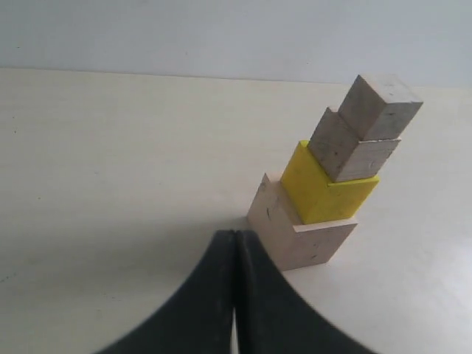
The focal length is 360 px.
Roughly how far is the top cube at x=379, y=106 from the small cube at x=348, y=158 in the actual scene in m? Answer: 0.052
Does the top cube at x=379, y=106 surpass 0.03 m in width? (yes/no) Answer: Yes.
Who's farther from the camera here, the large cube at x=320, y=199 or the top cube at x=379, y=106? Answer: large cube
